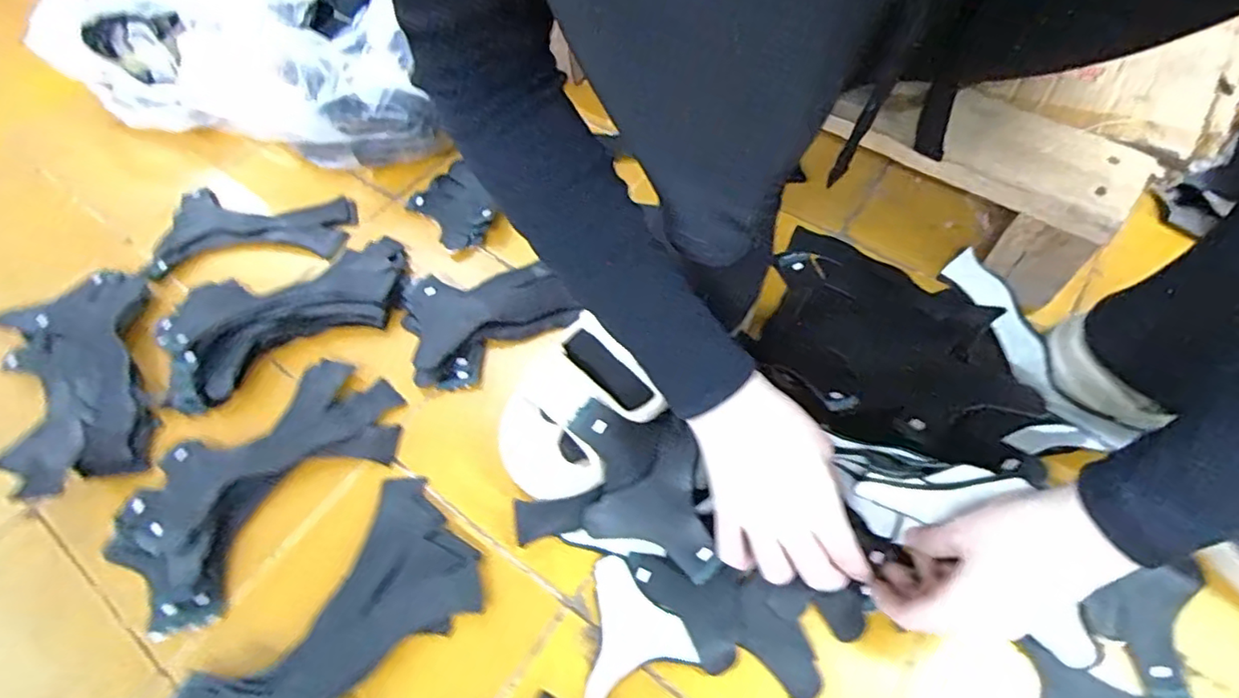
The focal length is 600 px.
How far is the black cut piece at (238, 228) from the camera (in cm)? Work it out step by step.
Edges: (157, 244), (357, 218)
Real span ~ 20.9 cm
Span in the image = sqrt((357 - 157)**2 + (244 - 218)**2) = 202 px
Depth = focal length * real span / span in the image = 600 * 20.9 / 202 = 62.1 cm
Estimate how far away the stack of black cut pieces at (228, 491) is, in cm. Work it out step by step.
Edges: (148, 628), (403, 399)
Real span ~ 27.1 cm
Span in the image = sqrt((403 - 148)**2 + (628 - 399)**2) = 343 px
Depth = focal length * real span / span in the image = 600 * 27.1 / 343 = 47.4 cm
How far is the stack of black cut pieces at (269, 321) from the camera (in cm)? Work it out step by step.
Edges: (170, 363), (406, 253)
Real span ~ 23.4 cm
Span in the image = sqrt((406 - 170)**2 + (363 - 253)**2) = 260 px
Depth = focal length * real span / span in the image = 600 * 23.4 / 260 = 54.0 cm
